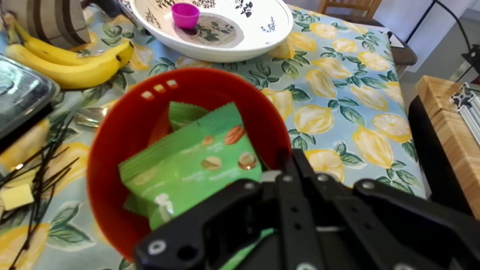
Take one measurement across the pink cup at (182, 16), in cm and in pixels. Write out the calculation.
Real size ≈ 5.5 cm
Opposite edges: (172, 16), (199, 16)
Size in pixels = 199 − 172 = 27 px
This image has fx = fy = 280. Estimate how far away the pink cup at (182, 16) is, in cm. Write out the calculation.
Distance = focal length × real size ÷ size in pixels = 280 × 5.5 ÷ 27 = 57.0 cm
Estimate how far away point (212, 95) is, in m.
0.180
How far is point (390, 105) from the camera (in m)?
0.571
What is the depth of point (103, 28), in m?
0.553
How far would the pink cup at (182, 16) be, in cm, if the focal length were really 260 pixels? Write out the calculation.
Distance = focal length × real size ÷ size in pixels = 260 × 5.5 ÷ 27 = 53.0 cm
